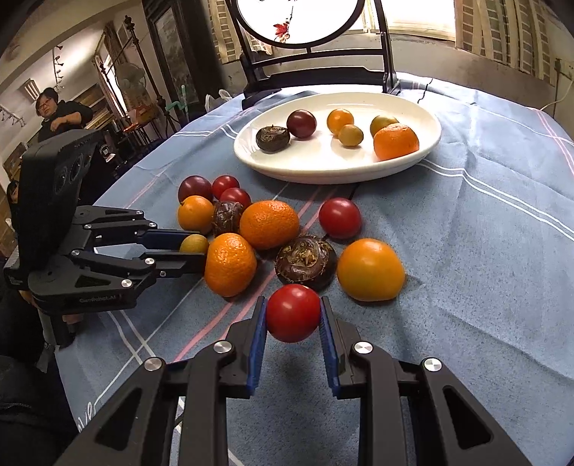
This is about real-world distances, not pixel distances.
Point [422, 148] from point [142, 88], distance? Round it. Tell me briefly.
Approximately 265 centimeters.
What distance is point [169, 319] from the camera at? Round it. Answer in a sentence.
It's roughly 16 centimeters from the lens.
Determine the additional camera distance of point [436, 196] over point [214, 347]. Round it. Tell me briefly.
10 centimeters behind.
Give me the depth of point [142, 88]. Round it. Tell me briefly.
Roughly 171 centimeters.
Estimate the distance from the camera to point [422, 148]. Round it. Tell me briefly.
Close to 17 centimeters.
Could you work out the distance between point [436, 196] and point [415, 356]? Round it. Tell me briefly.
Just about 14 centimeters.
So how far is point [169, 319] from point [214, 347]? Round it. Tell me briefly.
Approximately 11 centimeters.
